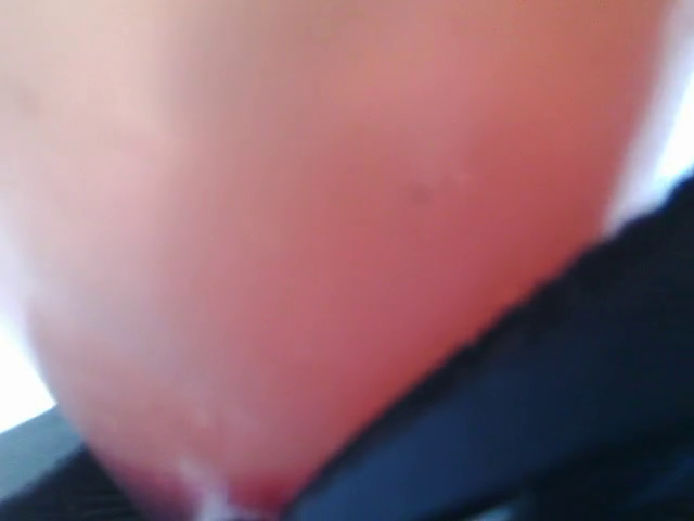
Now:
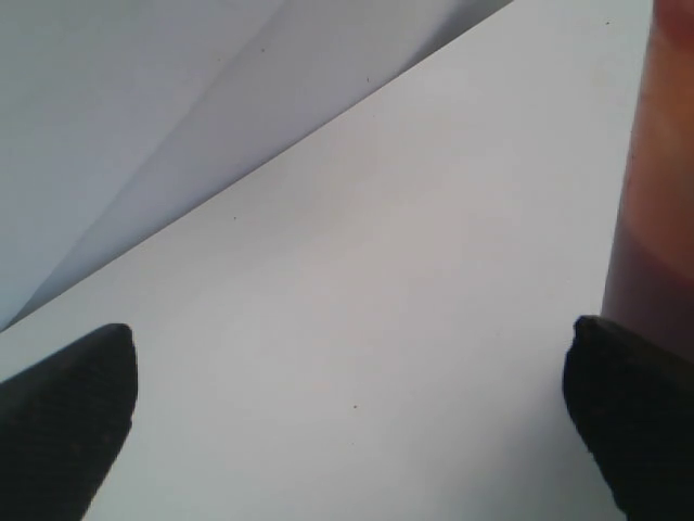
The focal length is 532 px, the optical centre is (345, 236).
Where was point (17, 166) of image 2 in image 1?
out of view
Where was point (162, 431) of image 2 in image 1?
out of view
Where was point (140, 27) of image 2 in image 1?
out of view
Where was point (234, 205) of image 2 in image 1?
out of view
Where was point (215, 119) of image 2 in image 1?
out of view
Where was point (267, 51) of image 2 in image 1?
out of view
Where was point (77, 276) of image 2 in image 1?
out of view
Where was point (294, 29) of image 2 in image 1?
out of view
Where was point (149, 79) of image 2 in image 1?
out of view
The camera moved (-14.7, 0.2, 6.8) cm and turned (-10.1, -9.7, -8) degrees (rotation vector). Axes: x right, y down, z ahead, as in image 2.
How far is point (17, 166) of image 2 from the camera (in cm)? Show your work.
Match in image 1: out of view, so can't triangulate
Estimated depth ≈ 25.4 cm
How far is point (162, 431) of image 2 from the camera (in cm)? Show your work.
Match in image 1: out of view, so can't triangulate
Estimated depth ≈ 23.3 cm
